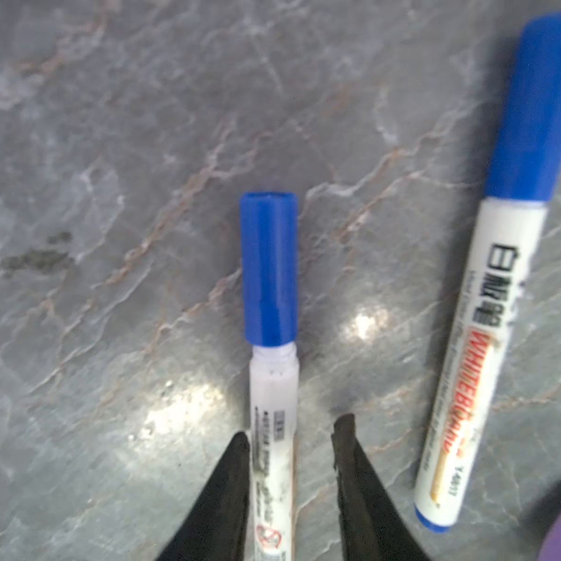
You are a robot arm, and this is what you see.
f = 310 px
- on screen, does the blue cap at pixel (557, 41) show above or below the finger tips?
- above
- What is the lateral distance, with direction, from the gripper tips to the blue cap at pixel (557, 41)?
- 0.05m right
